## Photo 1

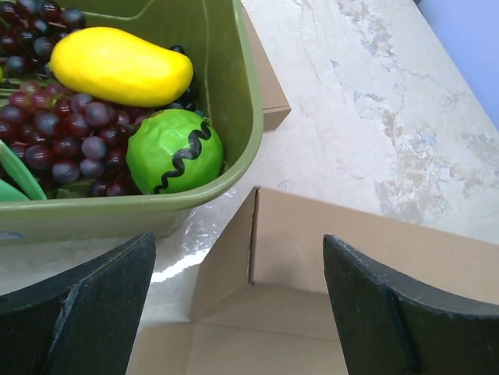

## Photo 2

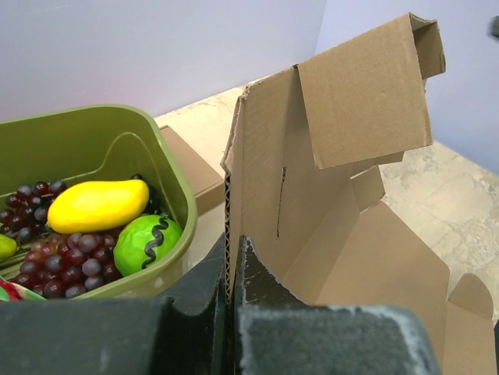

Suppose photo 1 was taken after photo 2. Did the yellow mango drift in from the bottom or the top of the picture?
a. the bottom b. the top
a
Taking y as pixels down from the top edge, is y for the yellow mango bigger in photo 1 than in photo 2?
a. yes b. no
b
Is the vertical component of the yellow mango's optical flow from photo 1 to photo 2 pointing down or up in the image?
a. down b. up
a
